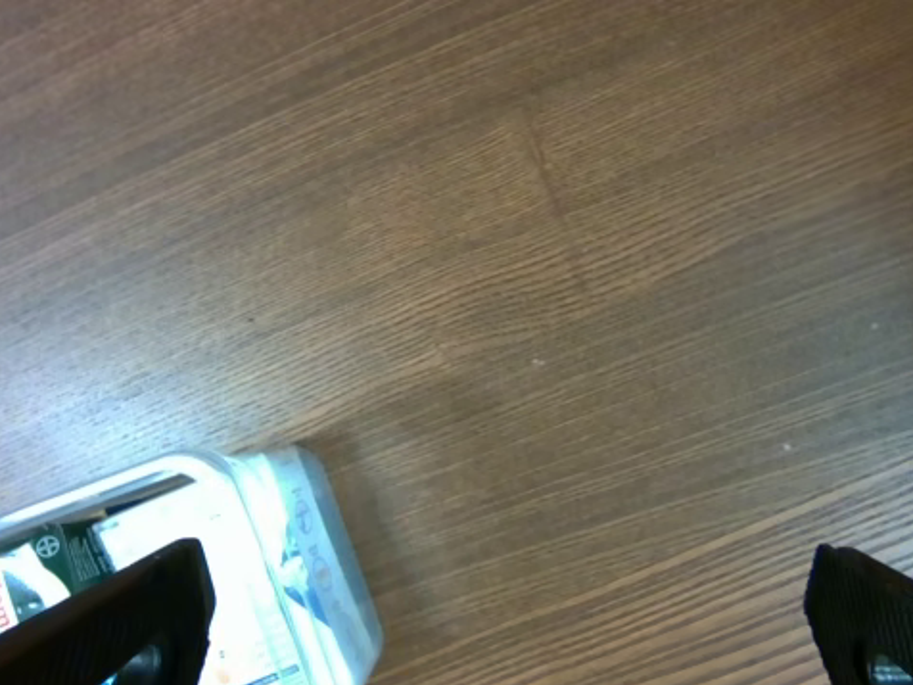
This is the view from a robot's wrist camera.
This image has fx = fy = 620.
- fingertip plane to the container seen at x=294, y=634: 10.7 centimeters.
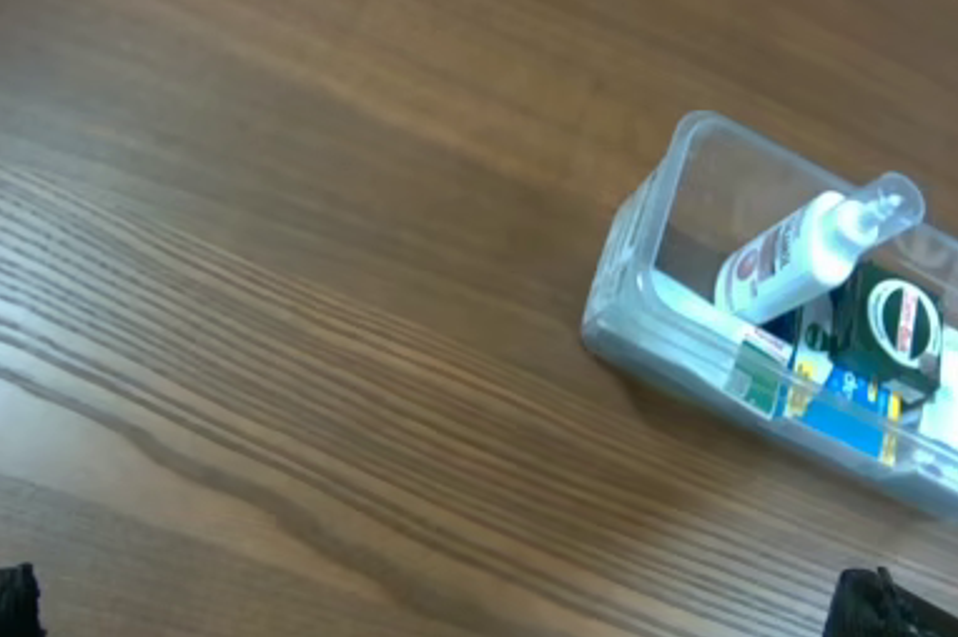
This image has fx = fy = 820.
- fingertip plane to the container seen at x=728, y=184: 40.5 centimeters.
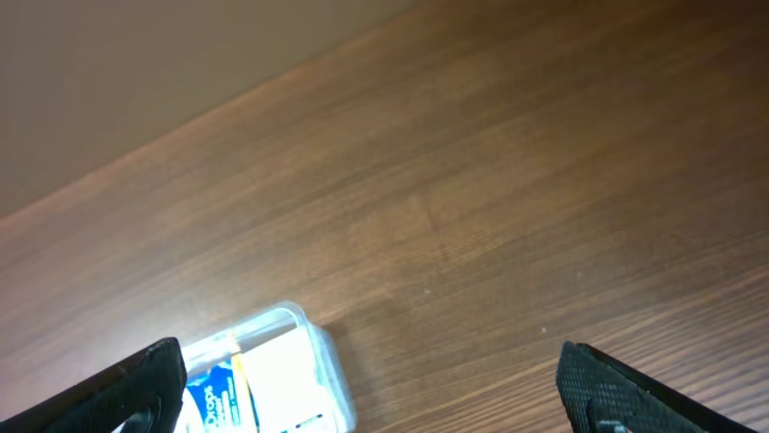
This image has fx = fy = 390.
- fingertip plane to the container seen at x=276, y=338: 23.5 centimeters.
